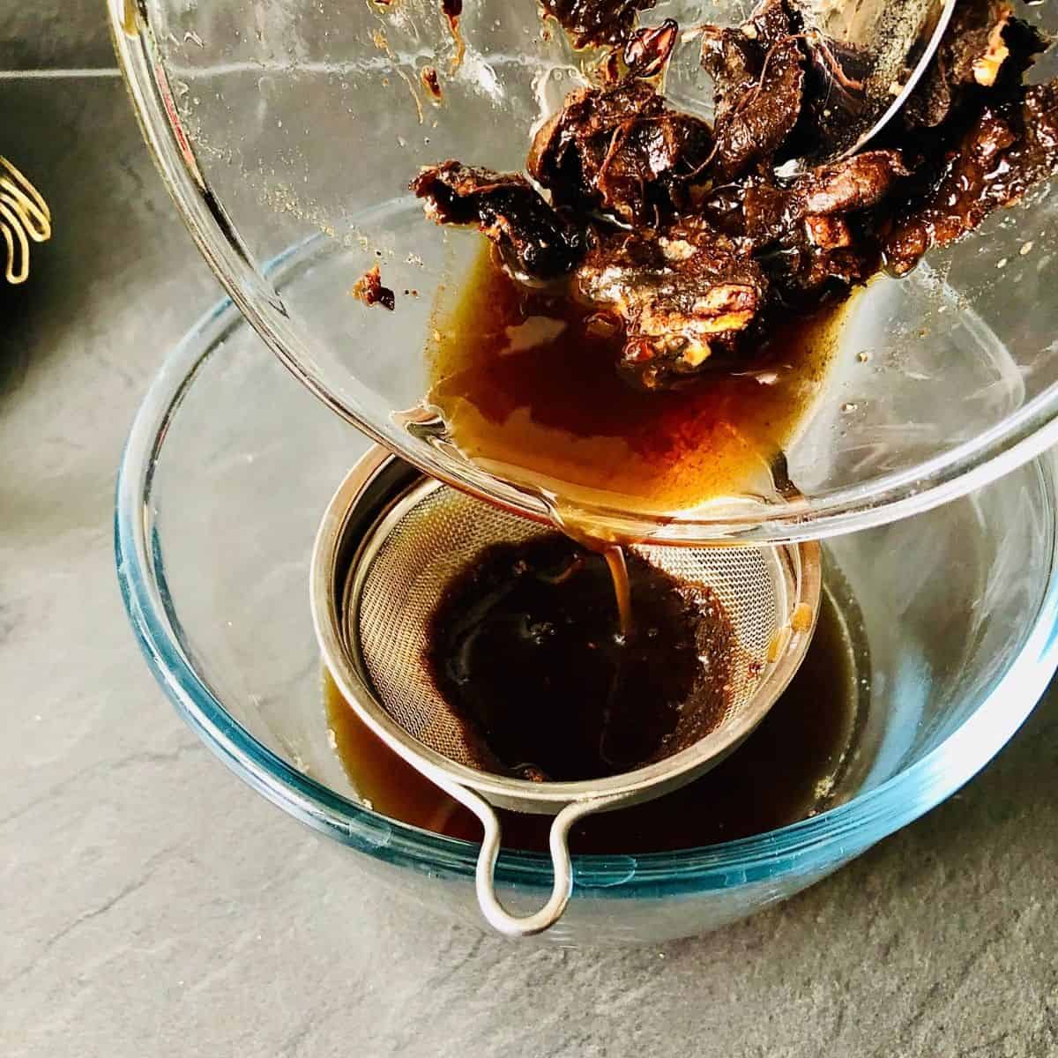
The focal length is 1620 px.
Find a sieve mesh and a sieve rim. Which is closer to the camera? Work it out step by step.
Sieve mesh: pixel (455, 543), depth ≈ 50.1 cm
Sieve rim: pixel (446, 769), depth ≈ 40.9 cm
Depths: 40.9 < 50.1
Closer to the camera: sieve rim
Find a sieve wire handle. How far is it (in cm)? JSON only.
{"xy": [556, 860], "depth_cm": 36.0}
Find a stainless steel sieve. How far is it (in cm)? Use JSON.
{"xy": [404, 703], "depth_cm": 44.9}
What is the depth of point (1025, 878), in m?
0.43
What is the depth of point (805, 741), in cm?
45.4
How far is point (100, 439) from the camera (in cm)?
55.1
